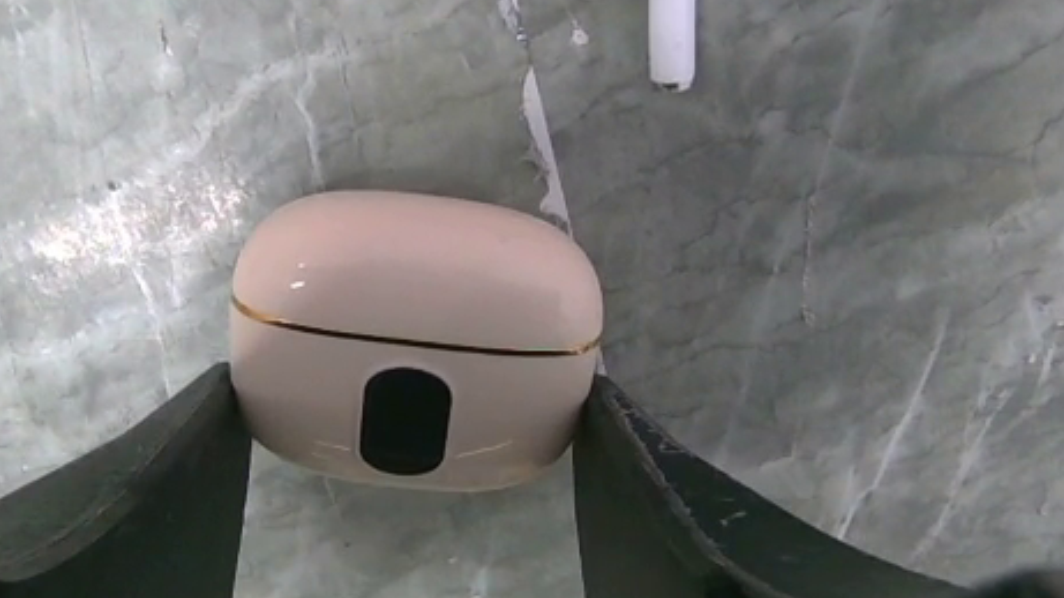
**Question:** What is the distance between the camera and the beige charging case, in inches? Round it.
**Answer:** 5 in

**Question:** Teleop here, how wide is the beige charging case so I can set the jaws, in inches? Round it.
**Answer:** 2 in

